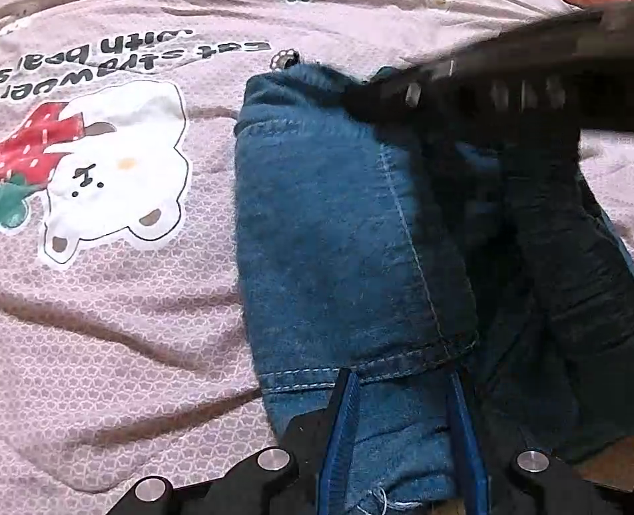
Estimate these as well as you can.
**In the actual world, the point at x=468, y=215 is how far from the point at x=489, y=324? Use centimeters. Just the number.**
3.9

**Find how much deeper the point at x=407, y=336 is than the point at x=507, y=442 in this image. Use centimeters. Just the number.**
4.4

**Any pants in view? Reply YES or NO.**
YES

